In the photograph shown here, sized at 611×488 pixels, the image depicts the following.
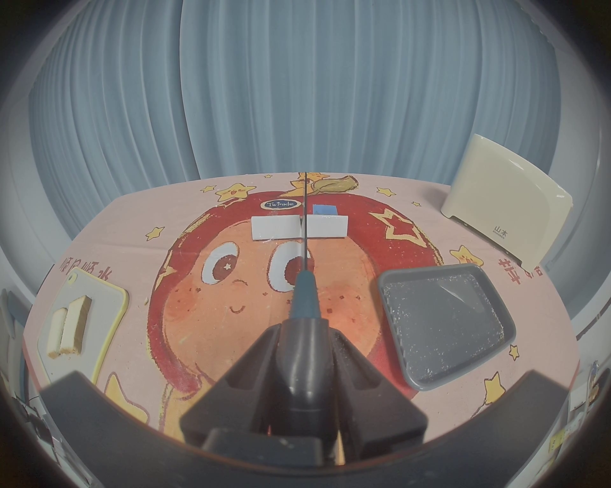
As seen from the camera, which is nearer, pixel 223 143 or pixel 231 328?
pixel 231 328

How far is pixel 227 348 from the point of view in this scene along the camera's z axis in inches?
4.31

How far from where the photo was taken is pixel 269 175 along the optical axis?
1.212ft

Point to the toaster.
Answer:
(506, 200)

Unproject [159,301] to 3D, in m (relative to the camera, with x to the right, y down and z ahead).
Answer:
(-0.153, 0.060, 0.133)

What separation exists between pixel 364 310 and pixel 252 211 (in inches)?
8.29

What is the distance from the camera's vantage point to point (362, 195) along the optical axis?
0.294 metres

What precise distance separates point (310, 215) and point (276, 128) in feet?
2.464

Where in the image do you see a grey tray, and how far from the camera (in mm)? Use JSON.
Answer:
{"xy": [445, 321], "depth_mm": 116}

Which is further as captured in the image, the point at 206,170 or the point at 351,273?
the point at 206,170

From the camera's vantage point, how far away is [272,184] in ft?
1.077

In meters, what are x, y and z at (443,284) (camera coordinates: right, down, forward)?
(0.151, 0.044, 0.146)

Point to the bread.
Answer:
(71, 323)

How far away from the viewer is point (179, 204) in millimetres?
283

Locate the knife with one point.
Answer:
[305,241]

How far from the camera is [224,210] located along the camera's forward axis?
0.844 ft

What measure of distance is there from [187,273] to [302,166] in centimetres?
82.6

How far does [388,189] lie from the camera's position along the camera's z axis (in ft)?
1.067

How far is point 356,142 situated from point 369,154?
102 mm

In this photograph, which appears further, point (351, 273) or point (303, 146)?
point (303, 146)

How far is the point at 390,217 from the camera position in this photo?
0.799 feet
